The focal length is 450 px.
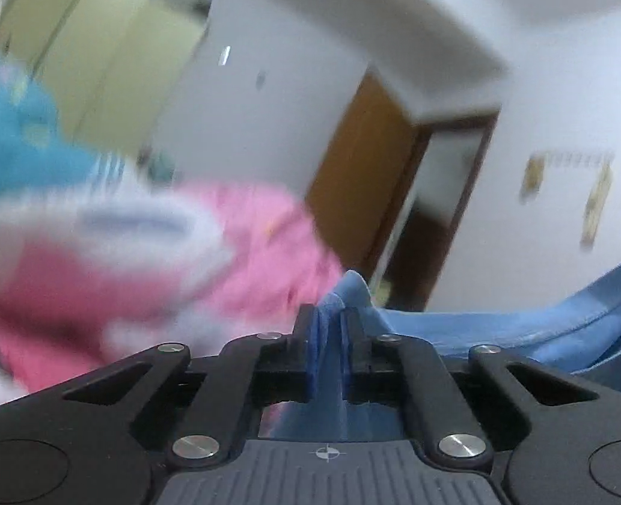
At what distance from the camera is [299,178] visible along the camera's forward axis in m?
2.807

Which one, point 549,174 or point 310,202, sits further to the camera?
point 310,202

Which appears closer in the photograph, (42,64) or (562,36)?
(42,64)

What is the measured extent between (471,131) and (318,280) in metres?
1.930

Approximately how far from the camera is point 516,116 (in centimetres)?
220.2

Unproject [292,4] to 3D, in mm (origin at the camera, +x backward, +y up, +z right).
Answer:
(-2579, 1585, -130)

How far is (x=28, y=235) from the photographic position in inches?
21.97

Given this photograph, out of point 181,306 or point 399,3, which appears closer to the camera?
point 181,306

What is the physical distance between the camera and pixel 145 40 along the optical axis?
77.47 inches

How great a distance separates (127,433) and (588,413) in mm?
79

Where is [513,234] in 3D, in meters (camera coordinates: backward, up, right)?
(-1.966, 0.071, 0.953)

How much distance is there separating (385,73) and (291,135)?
83.3 cm

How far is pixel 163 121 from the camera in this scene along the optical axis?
2.465 metres

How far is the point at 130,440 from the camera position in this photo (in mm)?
64

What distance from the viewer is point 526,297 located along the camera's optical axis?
5.812 feet

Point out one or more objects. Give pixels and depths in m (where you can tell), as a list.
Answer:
- brown door [370, 171]: 2.818 m
- light blue garment [556, 327]
- cream wardrobe [117, 56]: 1.928 m

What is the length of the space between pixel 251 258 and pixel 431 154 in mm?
2410

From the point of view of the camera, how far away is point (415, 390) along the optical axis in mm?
80
